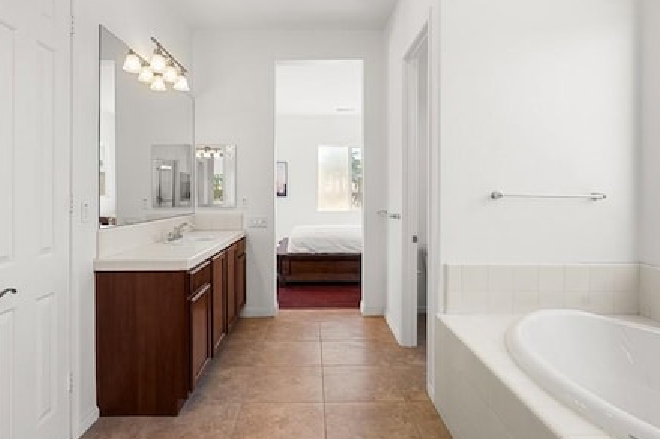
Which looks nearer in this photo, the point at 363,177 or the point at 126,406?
the point at 126,406

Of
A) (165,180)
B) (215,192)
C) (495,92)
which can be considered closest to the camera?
(495,92)

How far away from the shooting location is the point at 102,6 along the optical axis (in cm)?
218

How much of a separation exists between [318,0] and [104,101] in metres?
1.90

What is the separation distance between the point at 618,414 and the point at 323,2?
3.21m

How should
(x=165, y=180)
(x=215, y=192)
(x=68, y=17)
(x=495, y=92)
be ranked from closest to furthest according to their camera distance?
(x=68, y=17)
(x=495, y=92)
(x=165, y=180)
(x=215, y=192)

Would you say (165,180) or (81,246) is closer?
(81,246)

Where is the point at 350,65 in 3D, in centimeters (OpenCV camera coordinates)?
(20, -157, 425)

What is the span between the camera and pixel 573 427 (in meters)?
1.26

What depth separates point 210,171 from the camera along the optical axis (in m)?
3.97

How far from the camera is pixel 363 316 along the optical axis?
4.10 metres

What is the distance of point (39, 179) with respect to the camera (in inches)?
67.8

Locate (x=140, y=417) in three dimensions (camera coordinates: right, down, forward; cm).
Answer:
(-100, 103, 228)

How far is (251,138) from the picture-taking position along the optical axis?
3.99 m

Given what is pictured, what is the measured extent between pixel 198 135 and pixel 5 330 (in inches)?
105

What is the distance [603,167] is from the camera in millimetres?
2294

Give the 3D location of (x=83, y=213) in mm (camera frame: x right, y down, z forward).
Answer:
(-1211, -34, 2053)

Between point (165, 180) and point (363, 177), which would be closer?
point (165, 180)

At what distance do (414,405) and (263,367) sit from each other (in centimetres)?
103

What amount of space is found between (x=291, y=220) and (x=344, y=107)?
2302 mm

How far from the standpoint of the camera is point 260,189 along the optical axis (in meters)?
4.03

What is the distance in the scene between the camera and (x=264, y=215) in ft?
13.3

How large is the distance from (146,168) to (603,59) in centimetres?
282
